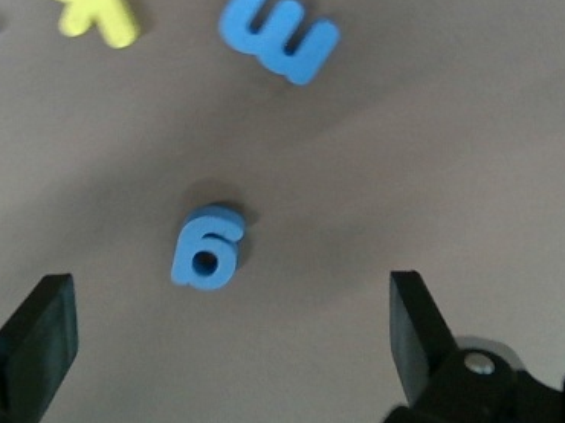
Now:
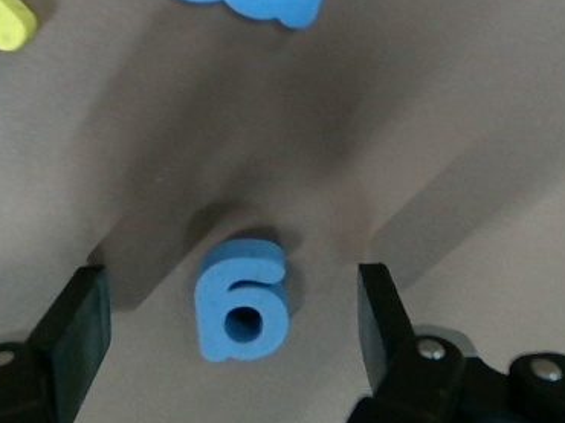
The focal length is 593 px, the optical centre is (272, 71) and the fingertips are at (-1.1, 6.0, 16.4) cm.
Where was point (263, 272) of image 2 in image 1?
[228, 231]
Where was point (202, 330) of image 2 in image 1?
[176, 260]
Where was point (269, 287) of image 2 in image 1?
[229, 243]
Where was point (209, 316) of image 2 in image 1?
[184, 252]
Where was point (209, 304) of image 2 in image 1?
[187, 243]
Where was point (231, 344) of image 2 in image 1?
[192, 275]
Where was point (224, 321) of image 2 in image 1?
[192, 258]
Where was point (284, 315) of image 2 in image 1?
[234, 264]
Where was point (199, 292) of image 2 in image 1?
[182, 234]
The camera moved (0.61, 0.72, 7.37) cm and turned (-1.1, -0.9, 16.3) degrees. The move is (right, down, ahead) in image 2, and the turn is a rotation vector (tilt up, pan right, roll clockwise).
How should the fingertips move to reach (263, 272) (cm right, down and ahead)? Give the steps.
Same point in image 1: (228, 231)
Lens distortion: small
Corrected for the turn = (228, 231) rotated by (1.1, 0.9, -16.3) degrees = (282, 223)
Disparity in y = 223 - 272 = -49 px
Pixels from centre = 223 - 71 = 152 px
Depth = (focal length · move down - pixels from centre · move ahead) / disparity = (593 · 0.72 - 152 · 7.37) / (-49) = (426.96 - 1120.24) / (-49) = -693.28 / (-49) = 14.1 cm
Right of the camera = (x - centre x) · depth / focal length = (263 - 272) · 14.1 / 593 = -0.2 cm
Down from the camera = (y - centre y) · depth / focal length = (272 - 71) · 14.1 / 593 = 4.8 cm
Offset = (right, down, depth) - fingertips = (-0.2, 4.8, 14.1) - (-1.1, 6.0, 16.4) = (0.9, -1.2, -2.3) cm
Would closing now pinch that exact spot? maybe
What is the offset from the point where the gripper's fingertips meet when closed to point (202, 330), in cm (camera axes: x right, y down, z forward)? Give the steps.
Same point in image 1: (176, 260)
Lens distortion: small
Corrected for the turn = (176, 260) rotated by (1.1, 0.9, -16.3) degrees = (241, 265)
Disparity in y = 265 - 330 = -65 px
Pixels from centre = 265 - 71 = 194 px
Depth = (focal length · move down - pixels from centre · move ahead) / disparity = (593 · 0.72 - 194 · 7.37) / (-65) = (426.96 - 1429.78) / (-65) = -1002.82 / (-65) = 15.4 cm
Right of the camera = (x - centre x) · depth / focal length = (202 - 272) · 15.4 / 593 = -1.8 cm
Down from the camera = (y - centre y) · depth / focal length = (330 - 71) · 15.4 / 593 = 6.7 cm
Offset = (right, down, depth) - fingertips = (-1.8, 6.7, 15.4) - (-1.1, 6.0, 16.4) = (-0.7, 0.7, -1.0) cm
Would closing now pinch that exact spot? yes
